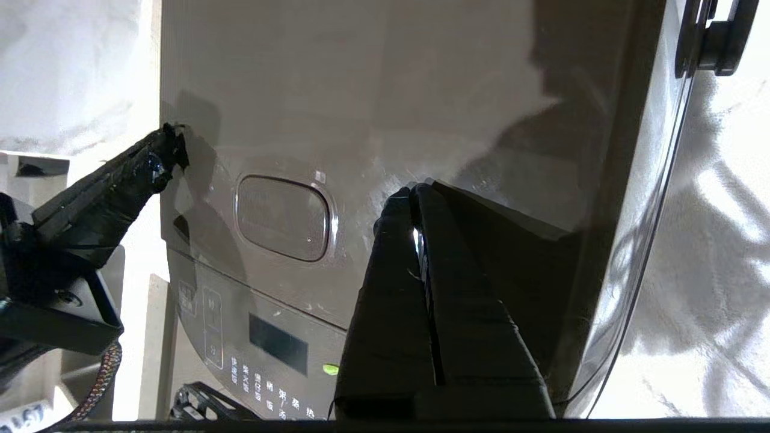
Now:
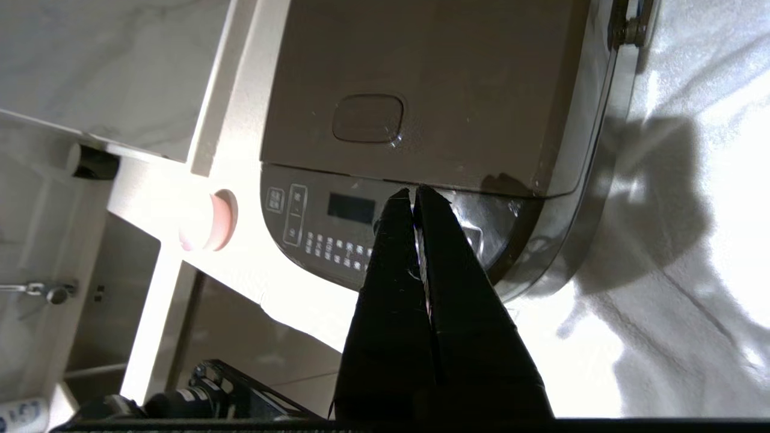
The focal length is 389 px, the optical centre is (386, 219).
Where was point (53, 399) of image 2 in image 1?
[53, 398]
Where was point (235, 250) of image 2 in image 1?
hidden
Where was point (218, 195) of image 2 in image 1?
hidden
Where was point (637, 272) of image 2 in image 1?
[675, 338]
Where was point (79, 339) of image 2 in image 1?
hidden
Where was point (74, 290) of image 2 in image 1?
hidden
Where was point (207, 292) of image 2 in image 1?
hidden
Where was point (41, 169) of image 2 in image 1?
out of view
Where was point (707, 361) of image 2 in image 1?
out of view
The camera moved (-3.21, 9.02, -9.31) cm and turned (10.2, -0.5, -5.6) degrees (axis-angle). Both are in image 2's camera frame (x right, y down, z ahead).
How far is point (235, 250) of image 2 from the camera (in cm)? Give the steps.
Match in image 1: hidden, so can't triangulate
Estimated depth ≈ 68.4 cm
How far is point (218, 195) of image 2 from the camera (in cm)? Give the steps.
Match in image 1: hidden, so can't triangulate
Estimated depth ≈ 74.0 cm
